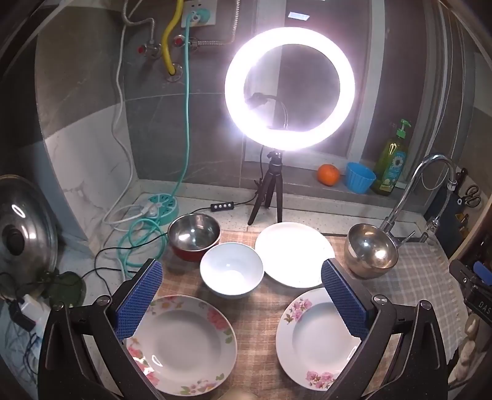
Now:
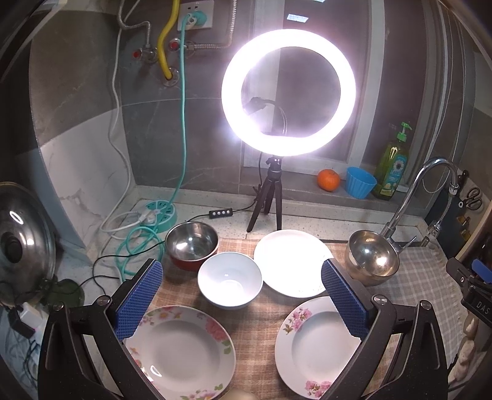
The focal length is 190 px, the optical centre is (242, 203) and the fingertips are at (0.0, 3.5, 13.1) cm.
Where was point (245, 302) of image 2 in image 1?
[246, 292]
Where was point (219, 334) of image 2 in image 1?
[220, 324]
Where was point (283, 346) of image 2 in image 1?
[284, 336]
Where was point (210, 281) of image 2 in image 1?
[212, 271]
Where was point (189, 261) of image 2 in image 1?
[192, 251]
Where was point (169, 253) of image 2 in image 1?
[172, 244]
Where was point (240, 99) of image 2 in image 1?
[243, 94]
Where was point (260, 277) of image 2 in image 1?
[261, 267]
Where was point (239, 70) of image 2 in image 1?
[242, 65]
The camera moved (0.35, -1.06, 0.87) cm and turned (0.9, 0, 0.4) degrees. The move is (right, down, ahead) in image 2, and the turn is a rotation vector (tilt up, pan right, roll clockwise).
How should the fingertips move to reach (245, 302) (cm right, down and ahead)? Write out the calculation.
Match in image 1: (246, 292)
Lens distortion: too large to triangulate
Depth ≈ 26.3 cm
Right of the camera ≈ 0.4 cm
Down from the camera ≈ 15.2 cm
Offset = (right, down, depth) − fingertips = (0.4, 15.2, 26.3) − (0.0, 3.5, 13.1) = (0.4, 11.7, 13.2) cm
Between the fingers? no
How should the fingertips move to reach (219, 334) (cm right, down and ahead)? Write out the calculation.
Match in image 1: (220, 324)
Lens distortion: too large to triangulate
Depth ≈ 24.6 cm
Right of the camera ≈ -3.7 cm
Down from the camera ≈ 20.7 cm
Offset = (right, down, depth) − fingertips = (-3.7, 20.7, 24.6) − (0.0, 3.5, 13.1) = (-3.7, 17.2, 11.5) cm
Between the fingers? no
